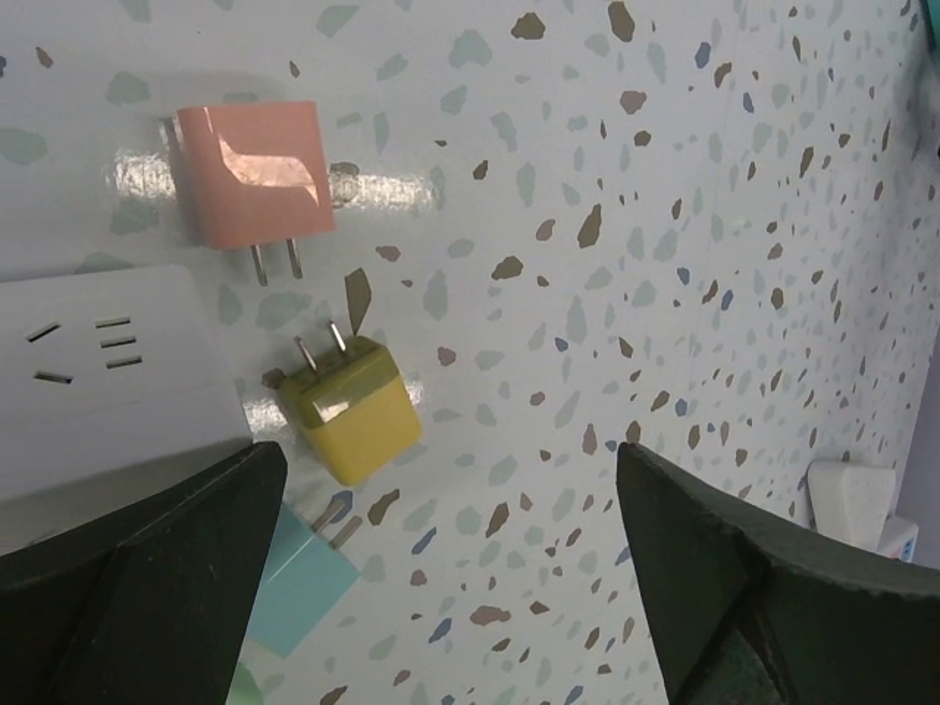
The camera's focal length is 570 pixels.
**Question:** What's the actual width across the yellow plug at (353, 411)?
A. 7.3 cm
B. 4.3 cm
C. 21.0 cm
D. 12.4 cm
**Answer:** B. 4.3 cm

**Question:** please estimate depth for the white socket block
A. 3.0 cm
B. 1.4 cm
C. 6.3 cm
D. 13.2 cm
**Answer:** D. 13.2 cm

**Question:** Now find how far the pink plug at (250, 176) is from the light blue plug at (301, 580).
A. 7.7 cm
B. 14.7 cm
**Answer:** B. 14.7 cm

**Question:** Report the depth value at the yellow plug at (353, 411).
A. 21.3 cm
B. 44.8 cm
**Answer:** A. 21.3 cm

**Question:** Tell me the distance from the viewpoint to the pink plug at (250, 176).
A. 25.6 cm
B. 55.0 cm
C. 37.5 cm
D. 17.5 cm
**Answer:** D. 17.5 cm

